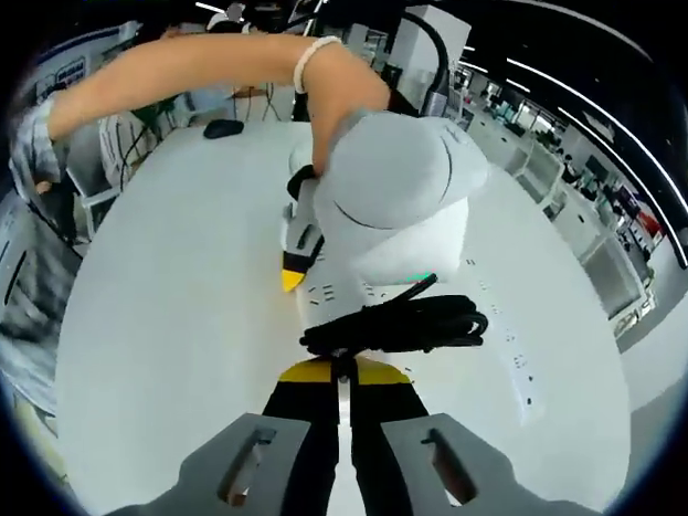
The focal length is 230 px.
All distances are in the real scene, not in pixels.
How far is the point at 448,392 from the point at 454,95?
3.505 metres

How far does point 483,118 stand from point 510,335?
9.422 feet

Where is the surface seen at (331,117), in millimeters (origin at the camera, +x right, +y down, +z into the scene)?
(-7, -75, 109)

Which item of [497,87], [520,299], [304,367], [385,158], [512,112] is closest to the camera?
[385,158]

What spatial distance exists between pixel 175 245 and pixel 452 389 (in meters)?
0.365

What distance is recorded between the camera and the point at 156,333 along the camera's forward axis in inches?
6.79

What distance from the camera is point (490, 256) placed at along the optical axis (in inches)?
13.77

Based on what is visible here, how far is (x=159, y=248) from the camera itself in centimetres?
23.3

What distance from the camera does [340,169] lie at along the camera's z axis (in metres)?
0.067

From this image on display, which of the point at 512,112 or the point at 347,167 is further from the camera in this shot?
the point at 512,112

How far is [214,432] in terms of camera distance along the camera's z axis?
0.440 feet

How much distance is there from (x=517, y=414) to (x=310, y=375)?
11.10 inches

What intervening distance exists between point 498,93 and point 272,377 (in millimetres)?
5393

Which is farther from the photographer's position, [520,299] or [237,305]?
[520,299]

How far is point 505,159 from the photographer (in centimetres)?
183.2

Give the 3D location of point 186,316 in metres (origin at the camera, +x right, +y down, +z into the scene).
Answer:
(-0.161, 0.059, 0.194)

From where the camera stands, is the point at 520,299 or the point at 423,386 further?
the point at 520,299

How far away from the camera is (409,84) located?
124.87 inches

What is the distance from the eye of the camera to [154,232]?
0.803 feet

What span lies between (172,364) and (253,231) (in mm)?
187

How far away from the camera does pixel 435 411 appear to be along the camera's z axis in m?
0.181

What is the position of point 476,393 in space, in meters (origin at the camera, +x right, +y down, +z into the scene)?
(0.146, 0.151, 0.196)

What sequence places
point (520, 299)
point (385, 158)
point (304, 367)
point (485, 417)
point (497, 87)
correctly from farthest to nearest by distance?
1. point (497, 87)
2. point (520, 299)
3. point (485, 417)
4. point (304, 367)
5. point (385, 158)
